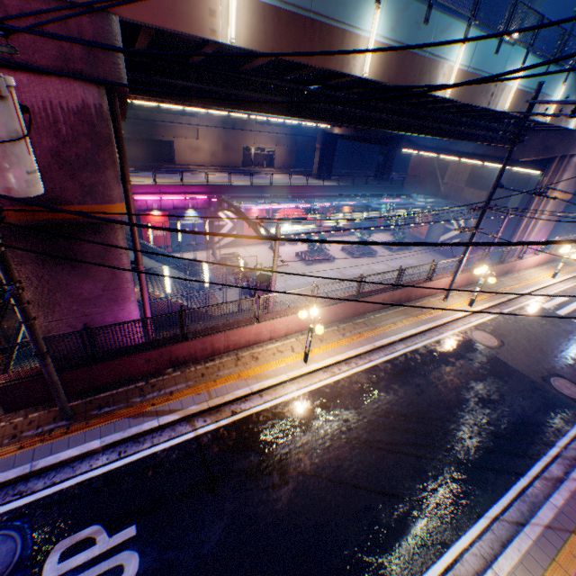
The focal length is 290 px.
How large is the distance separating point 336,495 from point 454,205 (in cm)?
3861

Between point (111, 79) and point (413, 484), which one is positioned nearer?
point (111, 79)

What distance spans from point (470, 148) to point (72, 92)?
29.8 meters

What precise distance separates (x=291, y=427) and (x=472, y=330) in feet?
35.3

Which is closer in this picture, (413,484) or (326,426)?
(413,484)

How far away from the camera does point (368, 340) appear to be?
481 inches

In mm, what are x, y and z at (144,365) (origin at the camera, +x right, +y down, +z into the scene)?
(-4552, 2469, 9133)

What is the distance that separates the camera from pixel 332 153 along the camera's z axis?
45.5 meters

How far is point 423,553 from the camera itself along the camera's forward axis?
6301 millimetres

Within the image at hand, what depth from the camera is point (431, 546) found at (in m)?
6.41

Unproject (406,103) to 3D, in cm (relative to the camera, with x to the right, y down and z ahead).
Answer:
(666, -1036, 1622)

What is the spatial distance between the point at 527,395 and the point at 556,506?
14.4ft

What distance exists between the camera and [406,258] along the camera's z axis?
124 ft

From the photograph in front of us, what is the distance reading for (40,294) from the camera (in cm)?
823

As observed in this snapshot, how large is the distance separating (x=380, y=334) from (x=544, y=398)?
244 inches

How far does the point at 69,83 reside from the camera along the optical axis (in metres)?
6.46

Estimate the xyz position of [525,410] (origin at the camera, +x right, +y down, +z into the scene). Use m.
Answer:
(8.31, 4.30, 10.09)

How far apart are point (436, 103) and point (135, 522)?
20535 mm

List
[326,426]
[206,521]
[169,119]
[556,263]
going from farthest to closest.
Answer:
[169,119] → [556,263] → [326,426] → [206,521]

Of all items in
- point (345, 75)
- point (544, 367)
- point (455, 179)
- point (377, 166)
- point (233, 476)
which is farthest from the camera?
point (377, 166)

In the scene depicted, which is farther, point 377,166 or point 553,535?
point 377,166

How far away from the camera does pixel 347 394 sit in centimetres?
986

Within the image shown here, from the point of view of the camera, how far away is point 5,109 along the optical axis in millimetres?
4031
